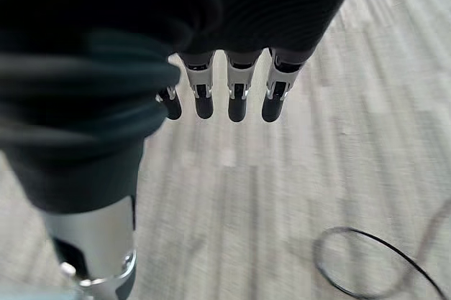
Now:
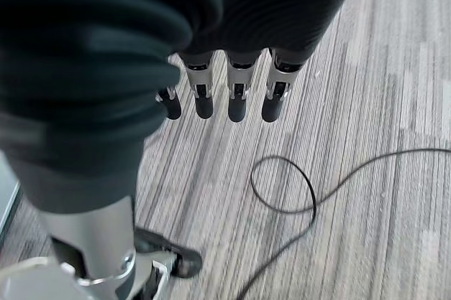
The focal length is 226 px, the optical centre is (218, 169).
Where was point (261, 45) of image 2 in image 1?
on the gripper
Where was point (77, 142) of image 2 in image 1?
on the gripper
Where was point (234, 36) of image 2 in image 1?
on the gripper
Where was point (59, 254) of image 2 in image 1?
on the gripper
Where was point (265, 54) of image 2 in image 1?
[286, 126]
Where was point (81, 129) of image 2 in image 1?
on the gripper
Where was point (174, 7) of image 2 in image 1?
on the gripper
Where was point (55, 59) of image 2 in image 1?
on the gripper
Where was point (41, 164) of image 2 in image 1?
on the gripper
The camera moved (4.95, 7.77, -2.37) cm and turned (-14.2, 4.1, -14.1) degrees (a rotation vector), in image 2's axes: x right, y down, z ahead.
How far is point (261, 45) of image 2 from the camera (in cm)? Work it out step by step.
Match in image 1: it moves with the camera, so can't triangulate
Estimated depth ≈ 8.1 cm
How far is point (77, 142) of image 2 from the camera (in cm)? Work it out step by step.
Match in image 1: it moves with the camera, so can't triangulate
Estimated depth ≈ 5.2 cm
